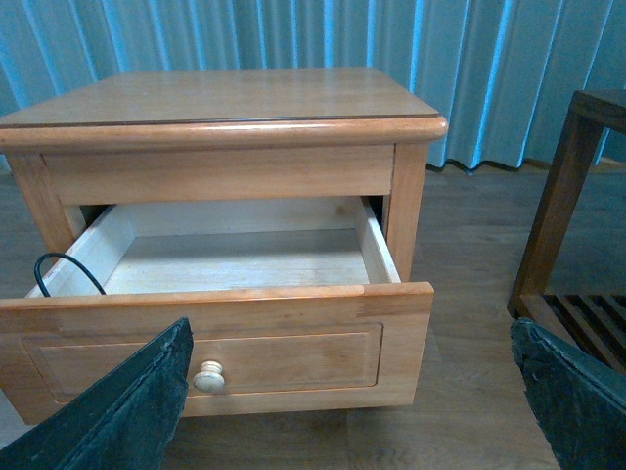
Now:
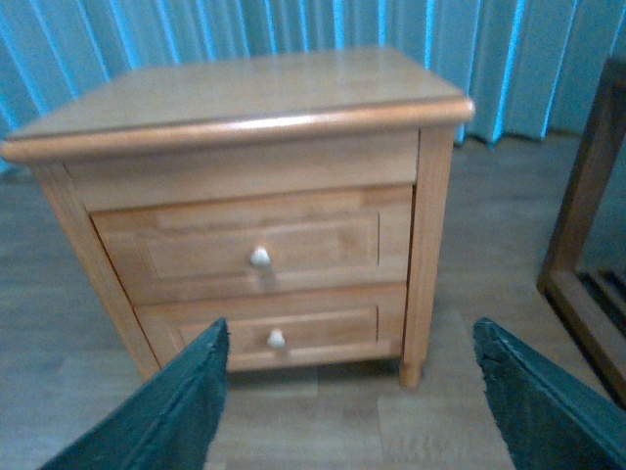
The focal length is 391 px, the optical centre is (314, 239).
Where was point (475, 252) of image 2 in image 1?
[450, 272]
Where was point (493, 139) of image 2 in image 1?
[472, 165]
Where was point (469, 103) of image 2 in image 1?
[443, 122]
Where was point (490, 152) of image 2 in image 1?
[469, 177]
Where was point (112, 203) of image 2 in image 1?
[89, 198]
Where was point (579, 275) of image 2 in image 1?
[547, 299]
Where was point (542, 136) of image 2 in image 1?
[518, 165]
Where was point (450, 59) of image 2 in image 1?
[434, 87]
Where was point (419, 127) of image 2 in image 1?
[394, 141]
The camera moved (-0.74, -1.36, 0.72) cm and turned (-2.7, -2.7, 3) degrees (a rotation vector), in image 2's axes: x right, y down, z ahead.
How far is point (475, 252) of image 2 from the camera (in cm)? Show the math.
In image 1: (450, 272)
Lens distortion: small
With the camera's turn undone = (450, 272) rotated by (2.7, 2.7, -3) degrees = (472, 246)
Shift in y = 246 - 252 = -6 px, too small to triangulate
Depth: about 99.4 cm
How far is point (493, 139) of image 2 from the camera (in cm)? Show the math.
In image 1: (472, 165)
Lens distortion: small
With the camera's turn undone = (472, 165) rotated by (2.7, 2.7, -3) degrees = (491, 135)
Shift in y = 135 - 139 = -4 px, too small to triangulate
Depth: about 155.8 cm
